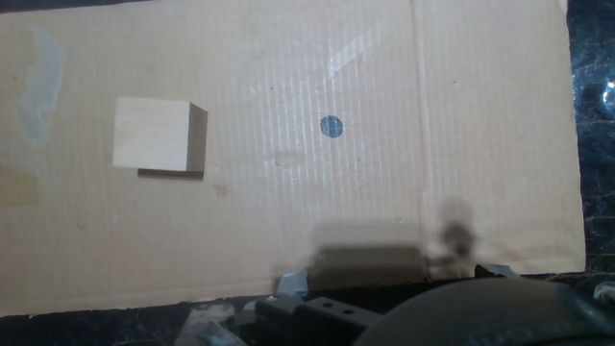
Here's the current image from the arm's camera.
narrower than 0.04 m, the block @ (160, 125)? no
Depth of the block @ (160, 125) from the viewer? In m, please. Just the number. 0.355
